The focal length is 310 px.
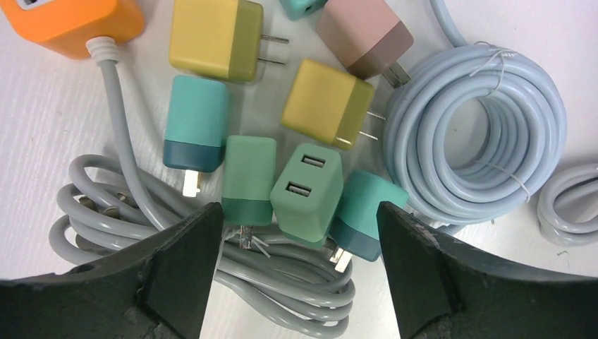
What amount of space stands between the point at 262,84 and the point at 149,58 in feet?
0.217

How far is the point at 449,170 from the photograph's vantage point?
0.172m

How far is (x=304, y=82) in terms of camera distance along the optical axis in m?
0.164

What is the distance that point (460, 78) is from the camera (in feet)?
0.544

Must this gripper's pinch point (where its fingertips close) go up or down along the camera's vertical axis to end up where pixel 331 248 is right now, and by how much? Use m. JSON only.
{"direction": "down", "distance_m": 0.030}

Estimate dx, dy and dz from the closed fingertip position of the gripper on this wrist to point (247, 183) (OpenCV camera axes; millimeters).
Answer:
(-26, -12, 2)

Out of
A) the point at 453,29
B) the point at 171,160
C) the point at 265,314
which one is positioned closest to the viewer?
the point at 171,160

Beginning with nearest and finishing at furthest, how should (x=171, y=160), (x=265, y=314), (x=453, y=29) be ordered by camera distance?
(x=171, y=160)
(x=265, y=314)
(x=453, y=29)

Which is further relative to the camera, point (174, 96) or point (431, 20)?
point (431, 20)

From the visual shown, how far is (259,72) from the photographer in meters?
0.186

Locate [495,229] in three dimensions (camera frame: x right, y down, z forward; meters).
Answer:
(0.143, 0.044, 0.225)

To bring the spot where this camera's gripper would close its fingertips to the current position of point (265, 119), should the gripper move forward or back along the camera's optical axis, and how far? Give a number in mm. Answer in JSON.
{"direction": "forward", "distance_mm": 40}

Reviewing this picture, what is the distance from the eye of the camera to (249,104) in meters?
0.187

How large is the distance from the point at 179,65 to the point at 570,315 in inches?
6.67

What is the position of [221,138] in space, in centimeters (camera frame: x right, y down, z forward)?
(-4.1, -1.6, 15.2)

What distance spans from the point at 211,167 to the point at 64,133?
9.6cm

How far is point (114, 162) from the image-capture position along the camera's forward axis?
173 mm

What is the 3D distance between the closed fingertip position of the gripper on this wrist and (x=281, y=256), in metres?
0.052

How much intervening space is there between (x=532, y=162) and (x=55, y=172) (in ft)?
0.912

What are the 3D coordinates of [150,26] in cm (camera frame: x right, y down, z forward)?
(-8.8, -8.2, 17.3)

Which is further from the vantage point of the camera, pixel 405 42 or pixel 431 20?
pixel 431 20

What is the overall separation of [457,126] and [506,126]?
2.9 cm

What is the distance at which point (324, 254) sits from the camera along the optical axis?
19.4 cm

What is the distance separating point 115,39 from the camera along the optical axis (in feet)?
0.531

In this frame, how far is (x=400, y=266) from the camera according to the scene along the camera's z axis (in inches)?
4.40

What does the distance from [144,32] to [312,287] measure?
0.175 meters
